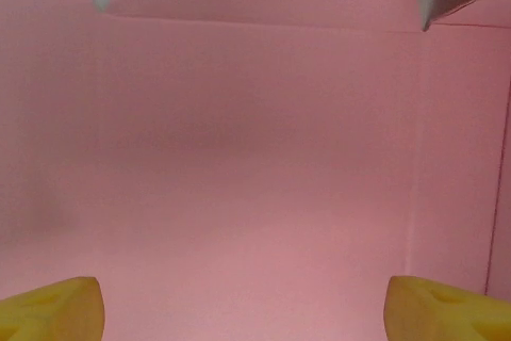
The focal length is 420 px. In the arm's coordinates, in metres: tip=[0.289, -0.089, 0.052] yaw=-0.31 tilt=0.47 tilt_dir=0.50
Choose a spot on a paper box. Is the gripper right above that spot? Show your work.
Paper box: at (247, 143)
Spot straight below the gripper: (204, 246)
Error right in the image ~ 0.013 m
Error up in the image ~ 0.031 m
Image right, in the arm's axes = (cos(yaw), sin(yaw)) = (cos(-0.31), sin(-0.31)) = (0.952, -0.305)
Image up, in the arm's axes = (-sin(yaw), cos(yaw)) = (0.305, 0.952)
Move = error right * image right + error up * image up = 0.013 * (0.952, -0.305) + 0.031 * (0.305, 0.952) = (0.022, 0.026) m
Goal = tip + move = (0.289, -0.089) + (0.022, 0.026) = (0.311, -0.063) m
Distance to move = sqrt(0.022**2 + 0.026**2) = 0.034 m
Lined up (within 0.02 m)? 0.034 >= 0.02, so no
